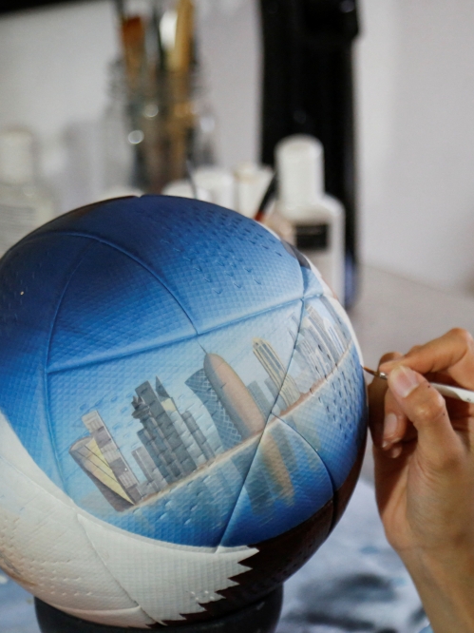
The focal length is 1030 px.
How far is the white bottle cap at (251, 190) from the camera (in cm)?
110.1
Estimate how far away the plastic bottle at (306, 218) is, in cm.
114.5
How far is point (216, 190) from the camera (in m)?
1.078
